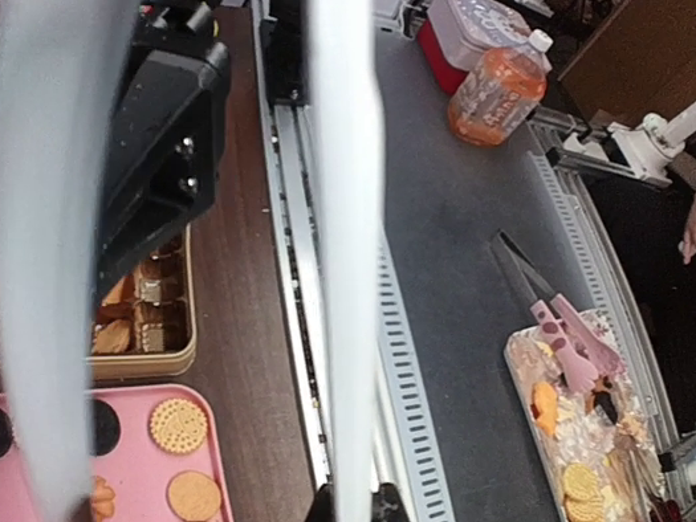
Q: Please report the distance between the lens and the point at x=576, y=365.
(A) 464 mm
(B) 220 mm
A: A
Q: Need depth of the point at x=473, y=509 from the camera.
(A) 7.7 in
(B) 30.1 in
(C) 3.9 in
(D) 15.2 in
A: D
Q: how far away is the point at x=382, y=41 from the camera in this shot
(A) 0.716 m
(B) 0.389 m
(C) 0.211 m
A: A
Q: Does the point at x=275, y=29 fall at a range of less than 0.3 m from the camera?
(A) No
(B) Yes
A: A
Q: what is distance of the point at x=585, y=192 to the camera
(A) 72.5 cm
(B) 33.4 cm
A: A
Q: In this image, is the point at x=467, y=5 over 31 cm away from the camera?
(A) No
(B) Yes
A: B
